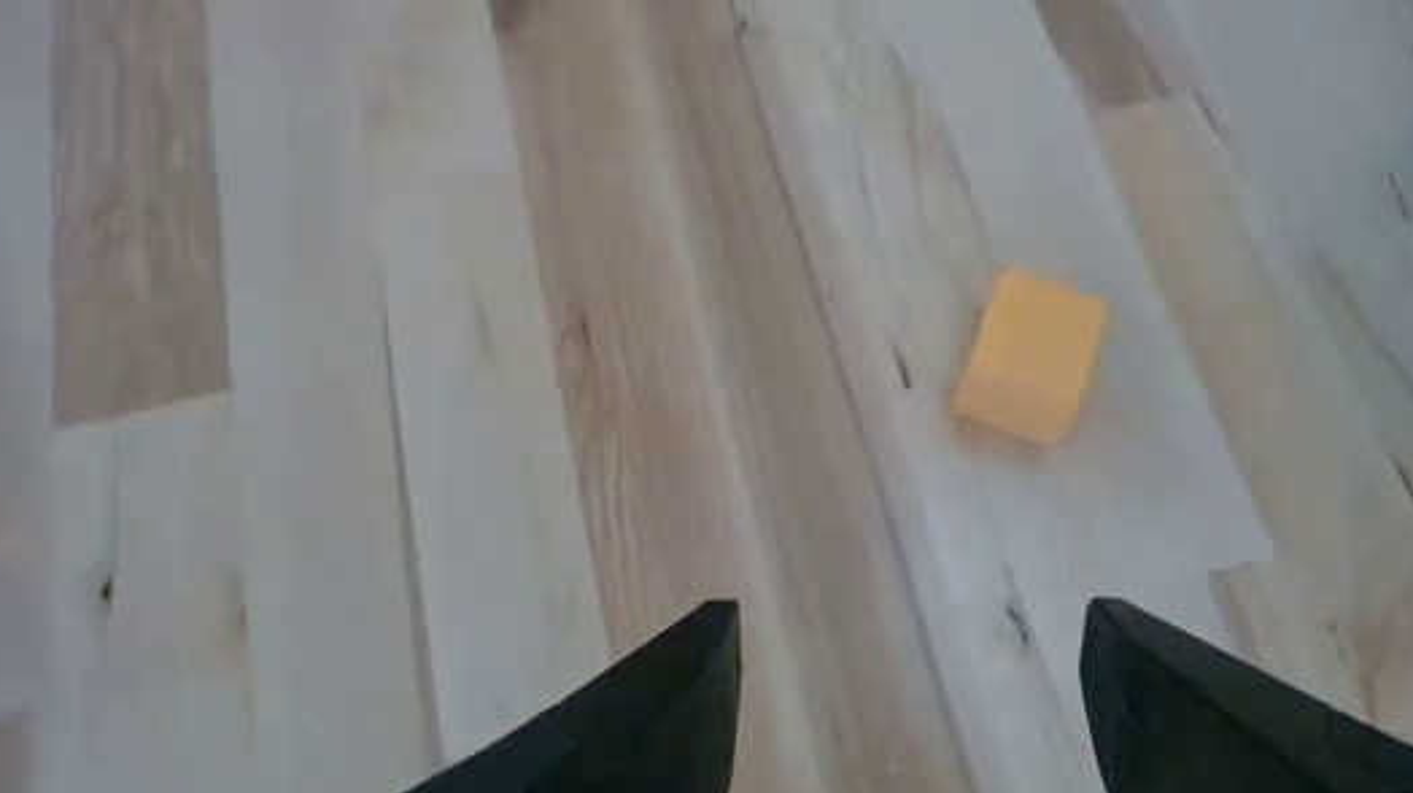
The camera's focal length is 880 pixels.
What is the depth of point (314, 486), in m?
0.229
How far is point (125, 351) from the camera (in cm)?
24.0
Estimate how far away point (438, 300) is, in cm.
24.8
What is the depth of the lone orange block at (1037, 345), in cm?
21.9
